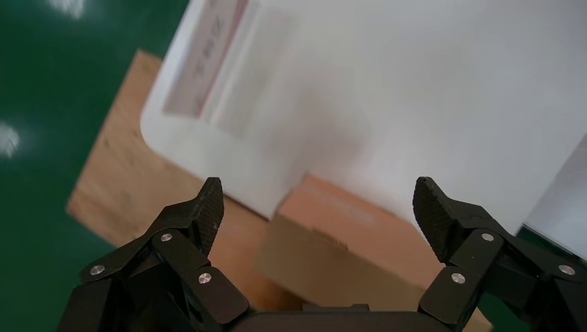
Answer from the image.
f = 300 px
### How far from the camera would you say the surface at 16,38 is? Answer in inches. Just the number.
17.1

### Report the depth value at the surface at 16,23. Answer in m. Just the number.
0.430

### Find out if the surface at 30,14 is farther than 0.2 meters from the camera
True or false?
true

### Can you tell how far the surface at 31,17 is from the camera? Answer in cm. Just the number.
42.8

